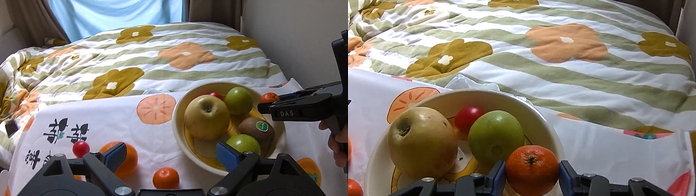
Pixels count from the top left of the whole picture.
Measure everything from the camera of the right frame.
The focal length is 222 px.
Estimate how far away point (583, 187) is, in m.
0.100
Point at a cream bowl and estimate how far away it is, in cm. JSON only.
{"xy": [548, 127], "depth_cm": 21.1}
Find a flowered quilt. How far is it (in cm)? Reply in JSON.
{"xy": [557, 29], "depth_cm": 76.8}
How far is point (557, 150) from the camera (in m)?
0.195
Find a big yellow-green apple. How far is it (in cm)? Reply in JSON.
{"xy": [423, 143], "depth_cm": 16.9}
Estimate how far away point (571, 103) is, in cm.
52.7
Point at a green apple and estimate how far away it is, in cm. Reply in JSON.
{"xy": [497, 137], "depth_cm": 18.9}
